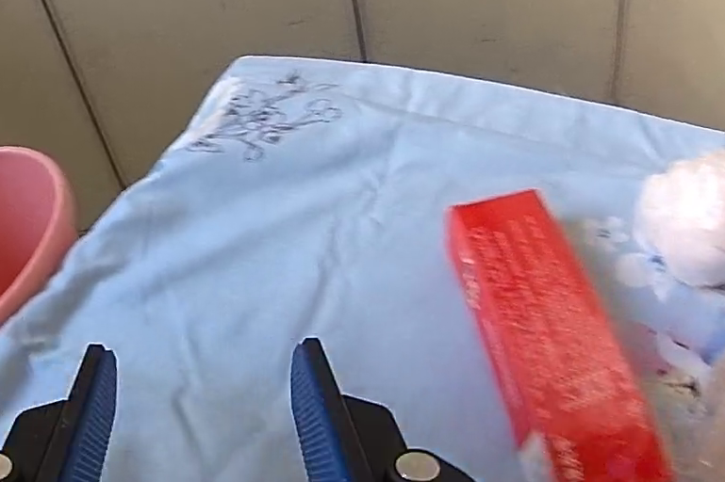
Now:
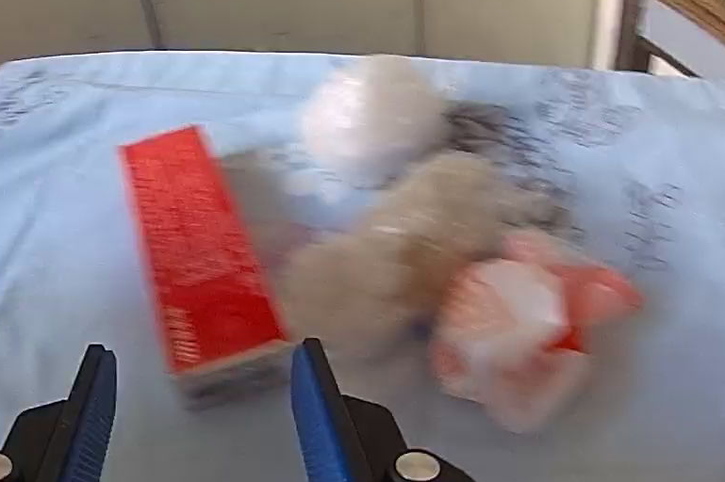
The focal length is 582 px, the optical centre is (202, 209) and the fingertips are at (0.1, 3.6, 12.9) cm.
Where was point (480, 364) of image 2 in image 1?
out of view
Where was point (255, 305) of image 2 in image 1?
[644, 441]
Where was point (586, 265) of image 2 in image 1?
out of view
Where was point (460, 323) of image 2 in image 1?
out of view
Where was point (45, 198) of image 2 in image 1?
[338, 249]
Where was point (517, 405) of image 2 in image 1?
out of view
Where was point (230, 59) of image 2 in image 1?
[527, 99]
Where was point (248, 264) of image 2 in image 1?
[629, 387]
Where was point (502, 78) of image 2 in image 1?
out of view
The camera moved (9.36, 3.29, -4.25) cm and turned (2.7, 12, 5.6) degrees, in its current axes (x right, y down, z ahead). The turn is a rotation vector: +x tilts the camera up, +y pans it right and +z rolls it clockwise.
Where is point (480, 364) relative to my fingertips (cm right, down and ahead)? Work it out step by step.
Same point in image 1: out of view, so can't triangulate
Estimated depth ≈ 14.2 cm
Right of the camera ≈ 7.6 cm
Down from the camera ≈ 4.3 cm
From the fingertips = (right, down, depth) − fingertips = (7.6, 4.3, 14.2) − (0.1, 3.6, 12.9) = (7.5, 0.7, 1.3) cm
Would the fingertips close on that exact spot? no
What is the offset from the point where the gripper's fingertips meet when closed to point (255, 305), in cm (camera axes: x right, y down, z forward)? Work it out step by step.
Same point in image 1: (644, 441)
Lens distortion: too large to triangulate
Estimated depth ≈ 19.5 cm
Right of the camera = (x − centre x) × depth / focal length = (255 − 202) × 19.5 / 582 = 1.8 cm
Down from the camera = (y − centre y) × depth / focal length = (305 − 209) × 19.5 / 582 = 3.2 cm
From the fingertips = (right, down, depth) − fingertips = (1.8, 3.2, 19.5) − (0.1, 3.6, 12.9) = (1.7, -0.4, 6.6) cm
Would the fingertips close on that exact spot? no
